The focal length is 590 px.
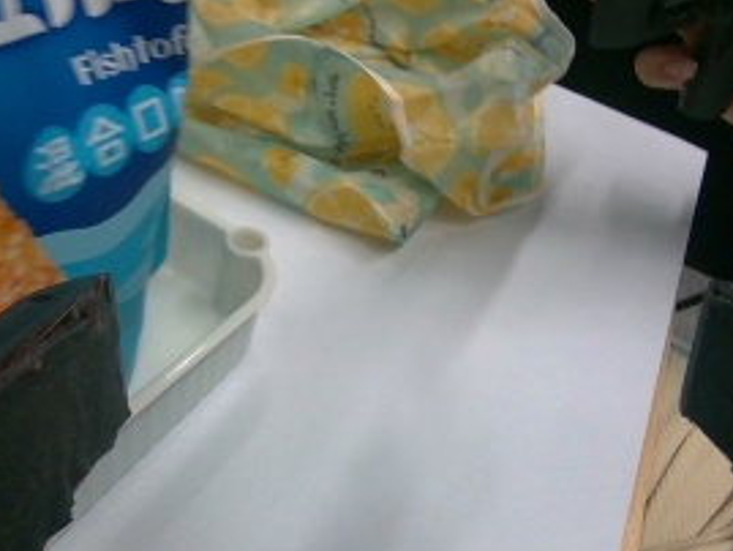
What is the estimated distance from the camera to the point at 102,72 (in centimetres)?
13.7

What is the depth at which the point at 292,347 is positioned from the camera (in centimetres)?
24.0

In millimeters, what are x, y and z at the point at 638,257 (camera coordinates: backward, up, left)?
(-353, 10, -160)

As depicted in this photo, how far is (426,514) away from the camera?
20.2 cm

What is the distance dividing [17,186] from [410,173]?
8.46 inches

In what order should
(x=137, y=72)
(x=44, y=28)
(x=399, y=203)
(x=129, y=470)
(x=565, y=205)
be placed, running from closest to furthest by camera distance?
(x=44, y=28), (x=137, y=72), (x=129, y=470), (x=399, y=203), (x=565, y=205)

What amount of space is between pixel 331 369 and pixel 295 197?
98mm

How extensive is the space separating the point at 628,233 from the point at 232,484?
0.945 feet

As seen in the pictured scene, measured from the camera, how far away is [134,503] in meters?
0.180

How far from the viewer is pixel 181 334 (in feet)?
0.753

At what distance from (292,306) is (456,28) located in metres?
0.271

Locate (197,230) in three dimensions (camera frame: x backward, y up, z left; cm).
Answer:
(-23.3, 1.8, 6.7)

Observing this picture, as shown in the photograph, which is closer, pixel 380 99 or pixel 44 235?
pixel 44 235

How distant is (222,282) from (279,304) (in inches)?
1.18

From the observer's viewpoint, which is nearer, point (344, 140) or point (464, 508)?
point (464, 508)

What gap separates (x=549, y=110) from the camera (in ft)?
1.579

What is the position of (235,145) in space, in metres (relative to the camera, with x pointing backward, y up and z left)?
(-0.300, 0.066, 0.067)

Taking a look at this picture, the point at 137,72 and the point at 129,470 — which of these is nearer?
the point at 137,72

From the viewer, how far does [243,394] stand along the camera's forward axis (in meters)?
0.218

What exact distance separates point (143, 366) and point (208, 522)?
6.4 cm

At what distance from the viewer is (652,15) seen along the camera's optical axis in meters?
0.208

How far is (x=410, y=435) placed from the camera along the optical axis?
22.4 cm

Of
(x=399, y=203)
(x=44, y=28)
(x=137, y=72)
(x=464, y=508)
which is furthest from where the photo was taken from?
(x=399, y=203)
